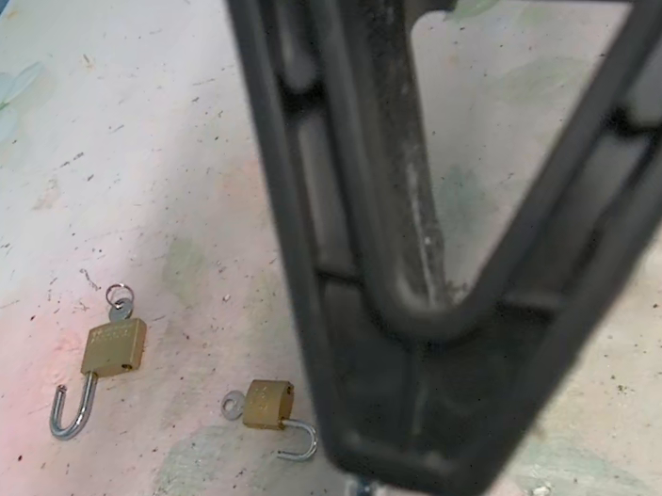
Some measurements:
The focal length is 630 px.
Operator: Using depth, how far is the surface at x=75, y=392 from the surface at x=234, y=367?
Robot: About 10.5 cm apart.
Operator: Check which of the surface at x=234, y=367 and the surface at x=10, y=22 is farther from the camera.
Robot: My answer is the surface at x=10, y=22.
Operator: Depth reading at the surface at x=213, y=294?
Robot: That's 35.1 cm.
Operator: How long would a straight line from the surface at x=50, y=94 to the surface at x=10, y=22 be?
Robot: Roughly 17.1 cm in a straight line.
